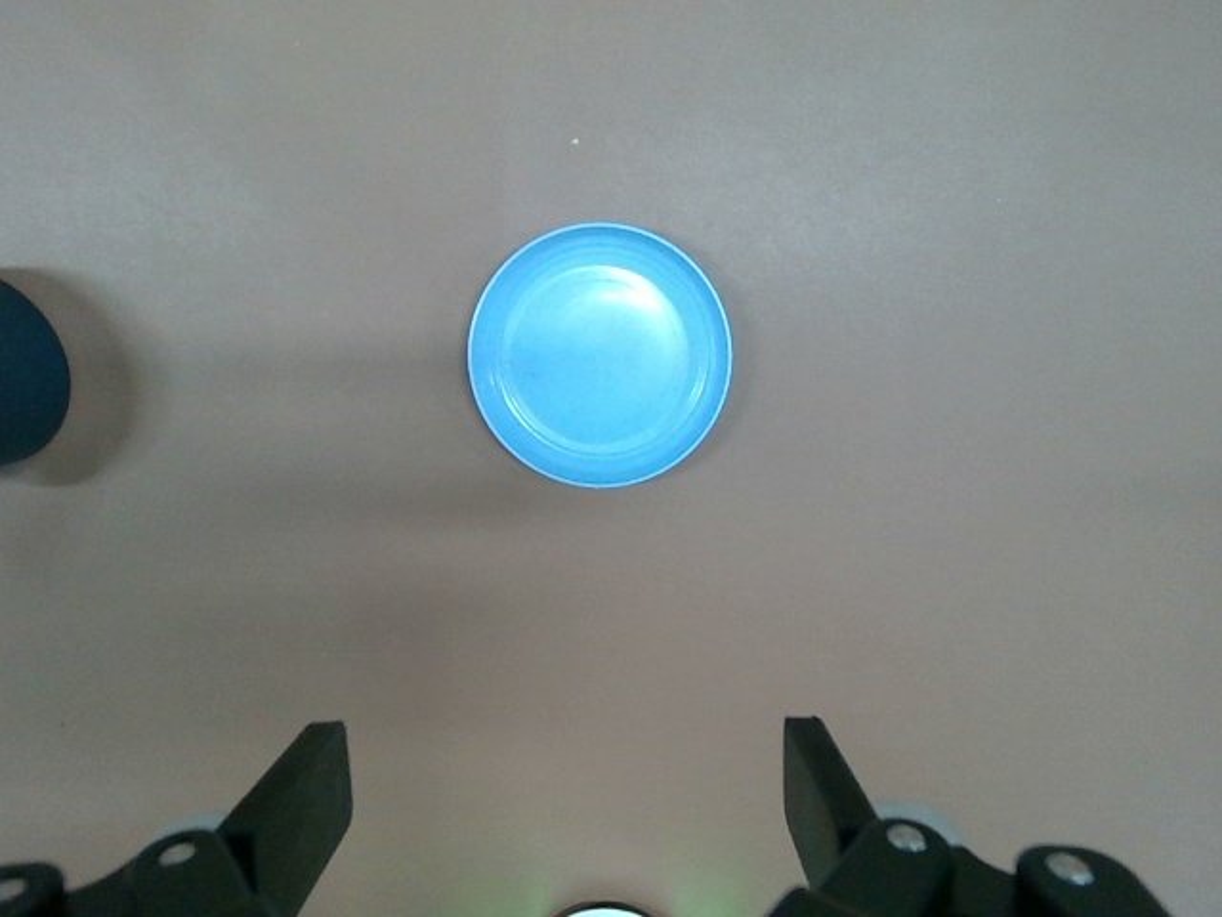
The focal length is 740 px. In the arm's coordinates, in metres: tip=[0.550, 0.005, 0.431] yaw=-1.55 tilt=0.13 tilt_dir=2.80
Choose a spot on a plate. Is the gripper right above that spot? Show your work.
Plate: pixel (600, 354)
Spot straight below the gripper: (621, 409)
Error right in the picture ~ -0.015 m
Error up in the picture ~ 0.043 m
Picture right, in the arm's axes = (cos(yaw), sin(yaw)) = (cos(-1.55), sin(-1.55)) = (0.021, -1.000)
Picture up, in the arm's axes = (-sin(yaw), cos(yaw)) = (1.000, 0.021)
Move = error right * picture right + error up * picture up = -0.015 * (0.021, -1.000) + 0.043 * (1.000, 0.021) = (0.043, 0.016) m
Goal = tip + move = (0.550, 0.005) + (0.043, 0.016) = (0.593, 0.021) m
Distance to move = sqrt(0.043**2 + 0.016**2) = 0.046 m
Lined up (within 0.02 m)? 0.046 >= 0.02, so no
